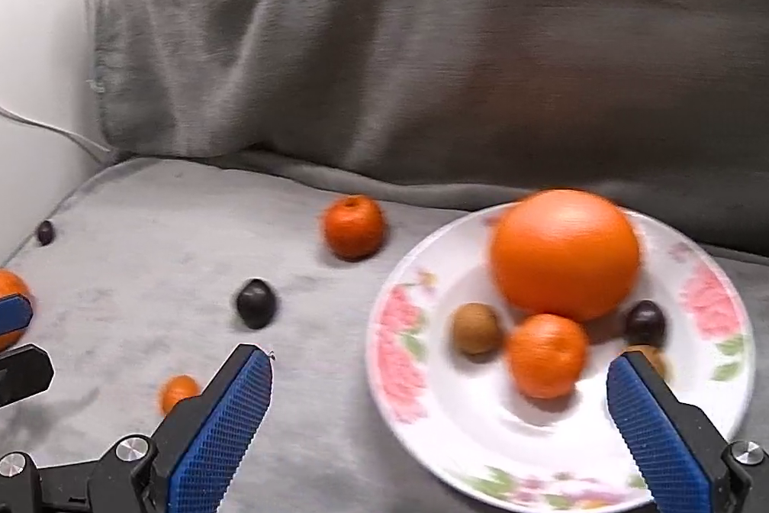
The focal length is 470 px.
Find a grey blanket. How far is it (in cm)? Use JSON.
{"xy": [468, 45], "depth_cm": 24.5}
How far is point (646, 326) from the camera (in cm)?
20.6
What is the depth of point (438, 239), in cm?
25.6
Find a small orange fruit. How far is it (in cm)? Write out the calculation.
Location: (545, 352)
Edge pixels: (506, 356), (586, 356)
Apparent span = 586 − 506 = 80 px
Actual span ≈ 3.5 cm
Distance = focal length × actual span / apparent span = 470 × 3.5 / 80 = 20.6 cm
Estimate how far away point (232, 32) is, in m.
0.301
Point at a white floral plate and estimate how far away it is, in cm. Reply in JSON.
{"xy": [460, 414], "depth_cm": 19.5}
